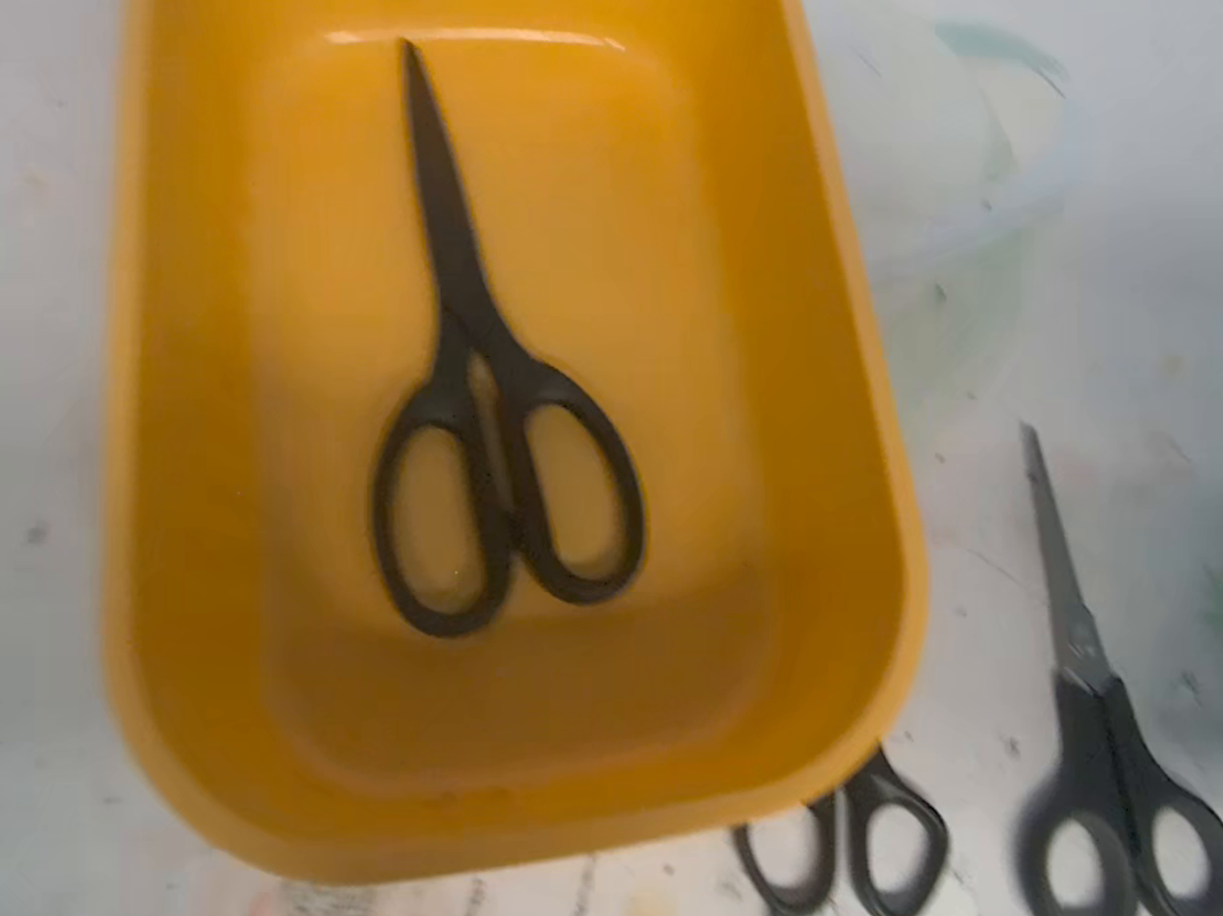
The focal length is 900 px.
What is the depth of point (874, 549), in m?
0.21
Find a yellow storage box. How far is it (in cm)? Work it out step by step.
Location: (170, 422)
Opposite edges: (107, 345), (880, 345)
Span in the image = 880 − 107 = 773 px
Actual span ≈ 16.3 cm
Distance = focal length × actual span ÷ span in the image = 900 × 16.3 ÷ 773 = 19.0 cm
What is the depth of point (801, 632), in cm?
23.5
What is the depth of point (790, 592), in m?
0.24
